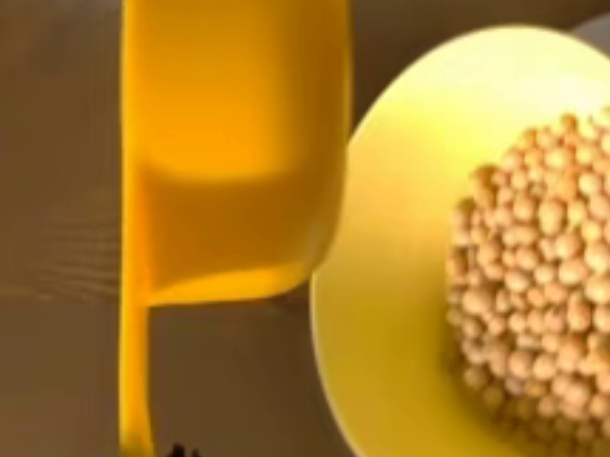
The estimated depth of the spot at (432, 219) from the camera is 288mm.
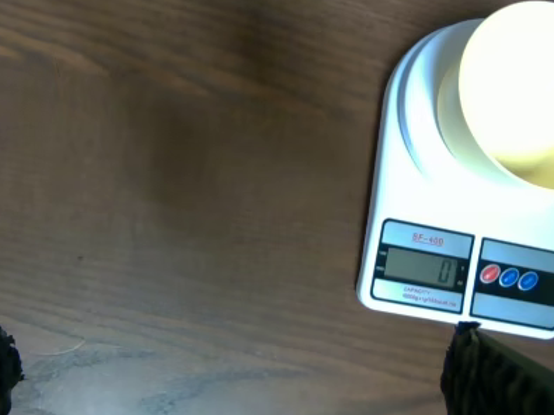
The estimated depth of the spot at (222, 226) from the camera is 312mm.
